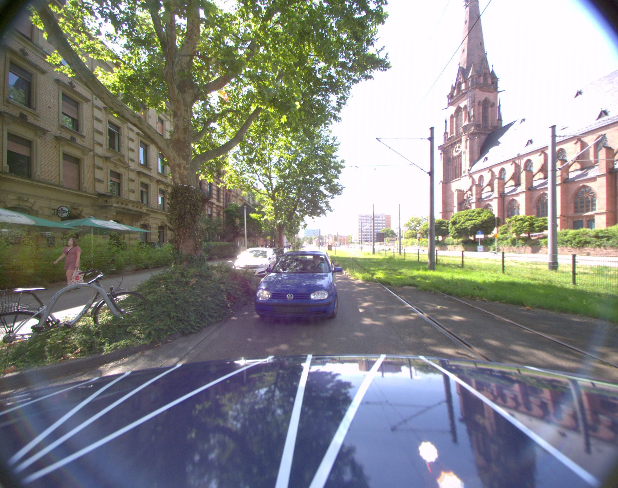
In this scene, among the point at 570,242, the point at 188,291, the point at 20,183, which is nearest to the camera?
the point at 188,291

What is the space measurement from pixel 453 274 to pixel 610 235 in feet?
85.5

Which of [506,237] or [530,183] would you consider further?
[530,183]

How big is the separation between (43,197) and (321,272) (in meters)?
17.3

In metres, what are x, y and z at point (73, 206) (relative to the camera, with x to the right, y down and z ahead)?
(-15.29, -2.58, 14.02)

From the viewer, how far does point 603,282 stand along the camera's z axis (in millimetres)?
8752

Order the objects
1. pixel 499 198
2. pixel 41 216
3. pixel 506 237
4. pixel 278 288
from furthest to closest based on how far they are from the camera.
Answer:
pixel 499 198 > pixel 506 237 > pixel 41 216 > pixel 278 288

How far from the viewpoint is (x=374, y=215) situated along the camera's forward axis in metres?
30.9

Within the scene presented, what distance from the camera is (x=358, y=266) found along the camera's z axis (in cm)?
1625

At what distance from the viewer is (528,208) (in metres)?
42.0

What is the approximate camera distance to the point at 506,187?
49.8 metres

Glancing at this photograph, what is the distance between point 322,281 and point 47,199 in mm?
17737

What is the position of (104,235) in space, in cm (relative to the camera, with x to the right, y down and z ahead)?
(-1367, -74, 1440)

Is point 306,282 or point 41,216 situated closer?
point 306,282

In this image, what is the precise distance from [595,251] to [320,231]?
55372mm

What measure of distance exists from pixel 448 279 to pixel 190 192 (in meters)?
10.2

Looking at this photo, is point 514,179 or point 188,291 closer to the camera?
point 188,291

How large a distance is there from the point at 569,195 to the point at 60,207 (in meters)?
63.9

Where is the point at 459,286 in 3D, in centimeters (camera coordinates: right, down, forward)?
(500, 135, 728)

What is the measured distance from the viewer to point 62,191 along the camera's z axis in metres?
13.2

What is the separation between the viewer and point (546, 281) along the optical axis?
8.95 meters

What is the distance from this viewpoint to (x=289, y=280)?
16.3ft

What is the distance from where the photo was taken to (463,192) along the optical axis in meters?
57.0
